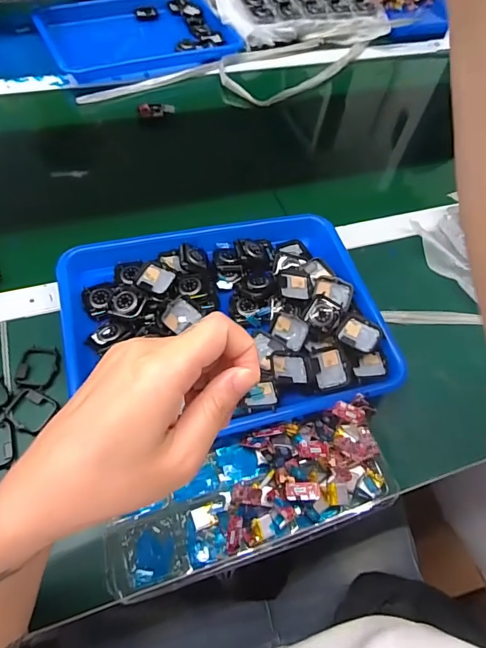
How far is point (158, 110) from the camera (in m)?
0.668
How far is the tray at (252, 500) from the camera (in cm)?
38.7
